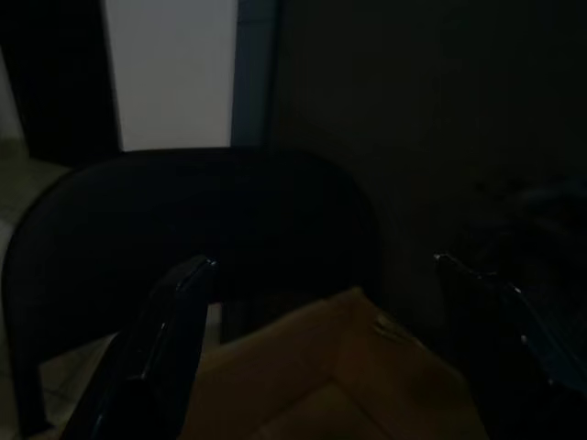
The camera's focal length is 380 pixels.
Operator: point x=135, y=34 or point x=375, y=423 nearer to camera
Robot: point x=135, y=34
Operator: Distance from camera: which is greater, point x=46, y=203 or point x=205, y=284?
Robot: point x=46, y=203
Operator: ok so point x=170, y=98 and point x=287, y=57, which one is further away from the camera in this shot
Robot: point x=287, y=57
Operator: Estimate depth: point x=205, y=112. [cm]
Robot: 42.1
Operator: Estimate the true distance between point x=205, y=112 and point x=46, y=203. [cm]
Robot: 18.4
